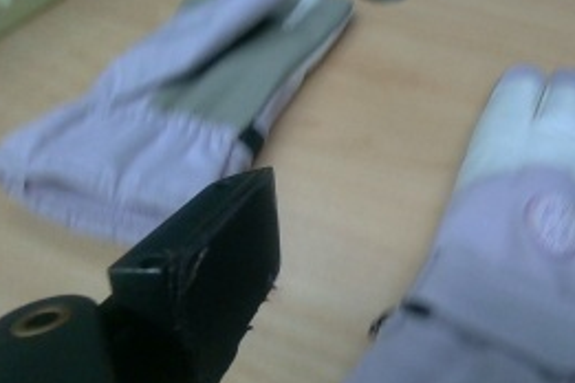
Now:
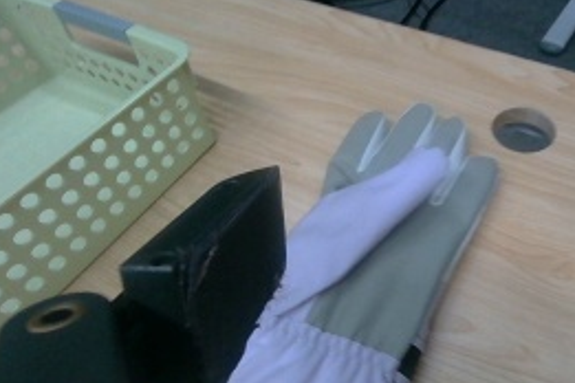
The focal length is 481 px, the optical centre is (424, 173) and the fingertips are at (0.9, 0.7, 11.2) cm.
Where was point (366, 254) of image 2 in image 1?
[210, 56]
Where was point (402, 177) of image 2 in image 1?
out of view
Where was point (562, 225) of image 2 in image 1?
[412, 52]
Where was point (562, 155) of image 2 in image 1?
[419, 4]
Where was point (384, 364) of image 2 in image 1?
[223, 134]
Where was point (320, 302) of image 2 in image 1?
[161, 95]
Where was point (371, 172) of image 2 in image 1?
out of view
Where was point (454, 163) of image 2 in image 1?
[310, 0]
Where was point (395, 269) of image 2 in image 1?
[240, 72]
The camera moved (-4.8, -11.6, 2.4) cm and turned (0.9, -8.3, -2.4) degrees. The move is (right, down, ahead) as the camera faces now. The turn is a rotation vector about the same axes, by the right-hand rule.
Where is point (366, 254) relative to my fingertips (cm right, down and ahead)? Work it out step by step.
Same point in image 1: (210, 56)
Lens distortion: small
Corrected for the turn = (210, 56) rotated by (-0.9, 8.3, 2.4) degrees = (294, 63)
Parallax in y = 63 - 254 = -191 px
Pixels from centre = 63 - 173 = -110 px
Depth = (focal length * move down - pixels from centre * move ahead) / parallax = (481 * (-11.6) - (-110) * 2.4) / (-191) = (-5579.6 - (-264)) / (-191) = -5315.6 / (-191) = 27.8 cm
Right of the camera = (x - centre x) * depth / focal length = (366 - 424) * 27.8 / 481 = -3.4 cm
Down from the camera = (y - centre y) * depth / focal length = (254 - 173) * 27.8 / 481 = 4.7 cm
Offset = (right, down, depth) - fingertips = (-3.4, 4.7, 27.8) - (0.9, 0.7, 11.2) = (-4.3, 4.0, 16.6) cm
Is that point where the fingertips would close? no
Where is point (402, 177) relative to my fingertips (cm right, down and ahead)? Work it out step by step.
Same point in image 1: out of view, so can't triangulate
Estimated depth: about 28.4 cm
Right of the camera = (x - centre x) * depth / focal length = (402 - 424) * 28.4 / 481 = -1.3 cm
Down from the camera = (y - centre y) * depth / focal length = (177 - 173) * 28.4 / 481 = 0.2 cm
Offset = (right, down, depth) - fingertips = (-1.3, 0.2, 28.4) - (0.9, 0.7, 11.2) = (-2.2, -0.5, 17.2) cm
Is that point where the fingertips would close? no
